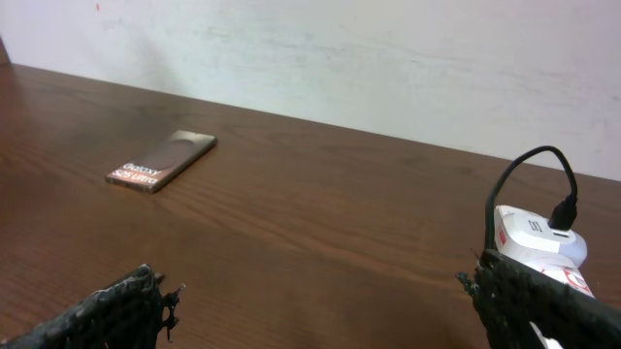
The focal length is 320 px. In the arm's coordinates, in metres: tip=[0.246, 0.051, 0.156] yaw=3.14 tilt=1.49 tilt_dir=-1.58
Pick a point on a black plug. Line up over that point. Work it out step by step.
Black plug: at (566, 211)
Spot straight below the gripper: below the picture
Error right in the picture: about 0.249 m
Error up in the picture: about 0.172 m
Picture right, in the arm's axes = (cos(yaw), sin(yaw)) = (cos(3.14), sin(3.14)) = (-1.000, 0.002)
Picture up, in the arm's axes = (-sin(yaw), cos(yaw)) = (-0.002, -1.000)
Move = error right * picture right + error up * picture up = 0.249 * (-1.000, 0.002) + 0.172 * (-0.002, -1.000) = (-0.249, -0.172) m
Goal = tip + move = (0.246, 0.051) + (-0.249, -0.172) = (-0.003, -0.121) m
Length of the move = sqrt((-0.249)^2 + (-0.172)^2) = 0.303 m
Already lined up (within 0.02 m)? 0.303 >= 0.02, so no
